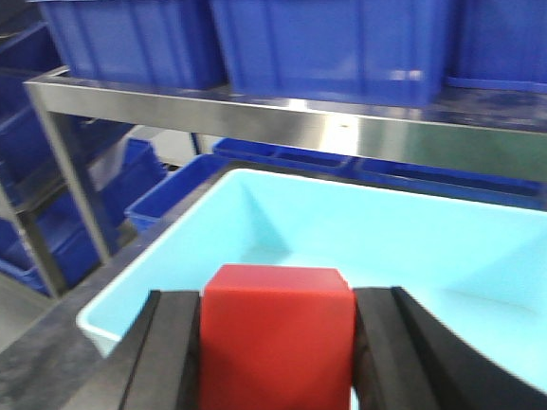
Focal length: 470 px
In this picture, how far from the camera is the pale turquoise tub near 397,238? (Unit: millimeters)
460mm, roughly.

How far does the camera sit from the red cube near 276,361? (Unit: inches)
Roughly 4.0in.

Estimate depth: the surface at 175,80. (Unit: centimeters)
It's 75.4cm away.

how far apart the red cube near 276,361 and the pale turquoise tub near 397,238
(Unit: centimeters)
About 37.8cm, straight-line.

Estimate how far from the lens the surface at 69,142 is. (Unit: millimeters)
It's 984mm away.

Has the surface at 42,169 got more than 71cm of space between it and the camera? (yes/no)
Yes

